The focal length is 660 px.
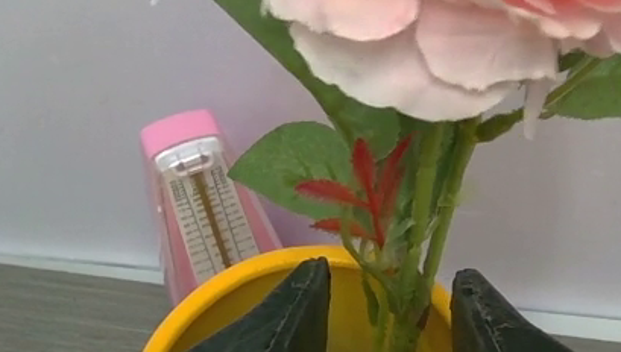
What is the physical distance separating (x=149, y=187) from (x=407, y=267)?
23.8 centimetres

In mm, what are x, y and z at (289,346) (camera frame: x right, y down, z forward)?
(-3, 26, 100)

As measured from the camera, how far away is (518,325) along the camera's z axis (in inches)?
3.97

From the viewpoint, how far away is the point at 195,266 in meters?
0.373

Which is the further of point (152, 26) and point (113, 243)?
point (113, 243)

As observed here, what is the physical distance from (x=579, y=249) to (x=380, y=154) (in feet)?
1.101

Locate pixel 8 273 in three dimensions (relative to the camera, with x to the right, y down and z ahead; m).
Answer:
(-0.236, 0.079, 0.551)

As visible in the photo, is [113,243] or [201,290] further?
[113,243]

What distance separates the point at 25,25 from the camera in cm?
40.1

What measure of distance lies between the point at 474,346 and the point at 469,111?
3.7 centimetres

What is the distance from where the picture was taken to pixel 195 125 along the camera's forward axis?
34.1cm

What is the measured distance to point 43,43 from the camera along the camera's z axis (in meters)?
0.408

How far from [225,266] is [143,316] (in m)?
0.162

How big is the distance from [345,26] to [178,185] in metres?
0.258

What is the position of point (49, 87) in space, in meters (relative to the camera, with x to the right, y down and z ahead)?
(-0.158, -0.054, 0.431)

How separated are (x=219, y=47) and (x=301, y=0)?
0.957 ft

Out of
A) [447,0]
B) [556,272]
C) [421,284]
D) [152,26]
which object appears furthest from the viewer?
[556,272]

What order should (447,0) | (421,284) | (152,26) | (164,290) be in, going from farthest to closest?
1. (164,290)
2. (152,26)
3. (421,284)
4. (447,0)

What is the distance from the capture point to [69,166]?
0.479 meters

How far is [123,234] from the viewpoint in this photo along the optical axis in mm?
522

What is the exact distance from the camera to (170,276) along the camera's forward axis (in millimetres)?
439

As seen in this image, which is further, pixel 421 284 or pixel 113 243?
pixel 113 243

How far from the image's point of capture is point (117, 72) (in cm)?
41.0
